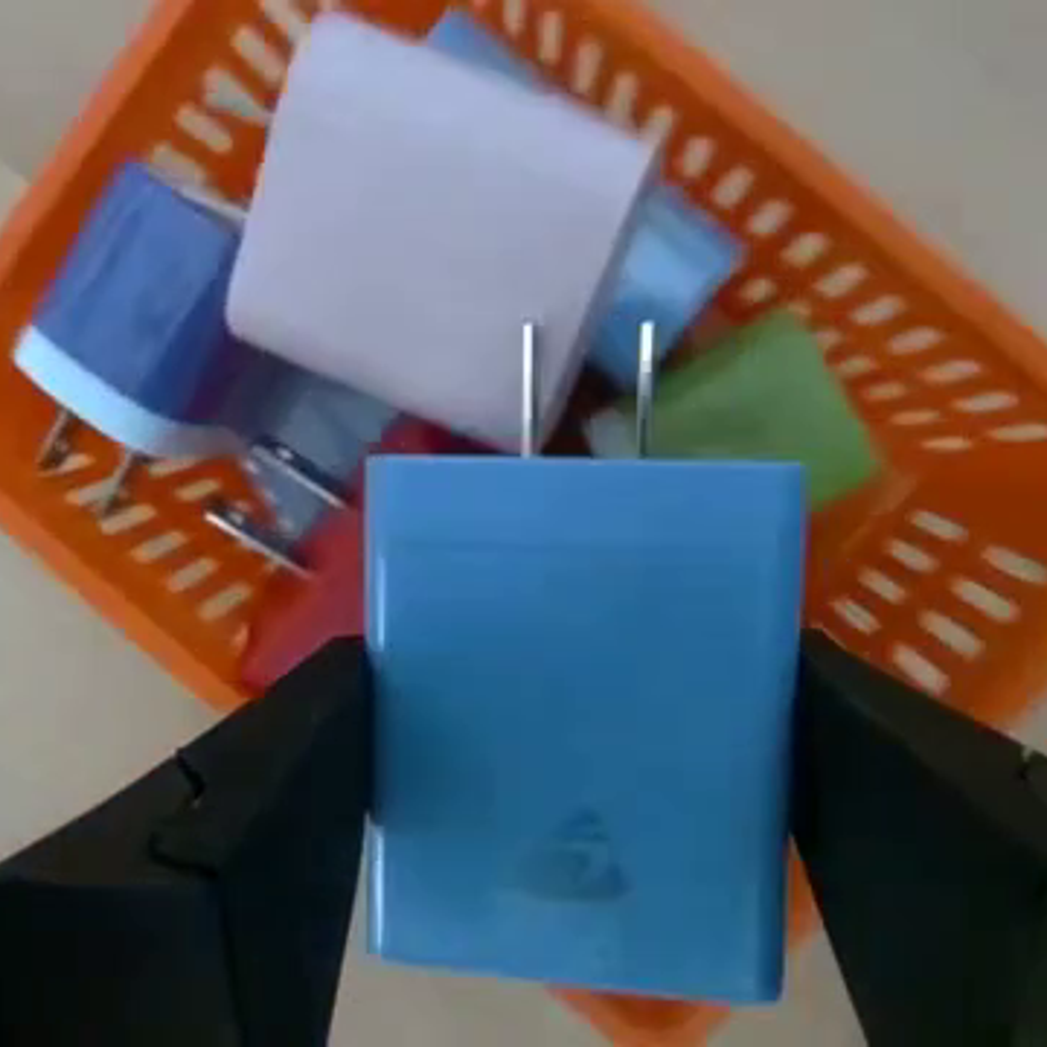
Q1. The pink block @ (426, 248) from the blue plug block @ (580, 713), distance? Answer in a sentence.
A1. As the crow flies, the pink block @ (426, 248) to the blue plug block @ (580, 713) is 2in.

